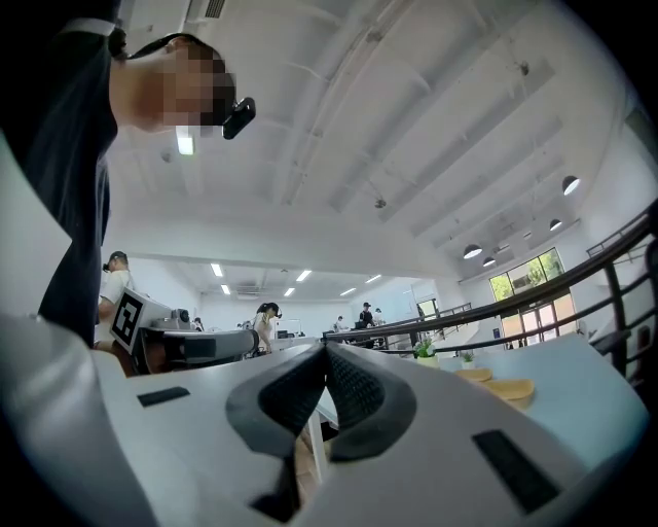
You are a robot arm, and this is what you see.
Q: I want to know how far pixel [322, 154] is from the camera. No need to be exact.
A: ~2.3 m.
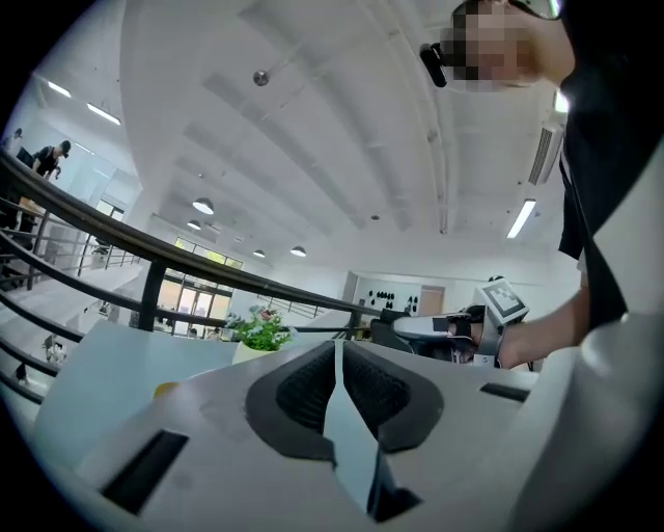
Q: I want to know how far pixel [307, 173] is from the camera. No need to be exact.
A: ~3.2 m.
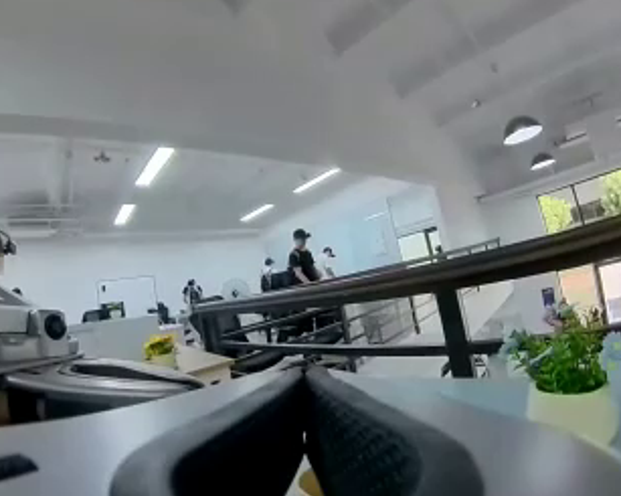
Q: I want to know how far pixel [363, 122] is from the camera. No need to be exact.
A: ~3.5 m.
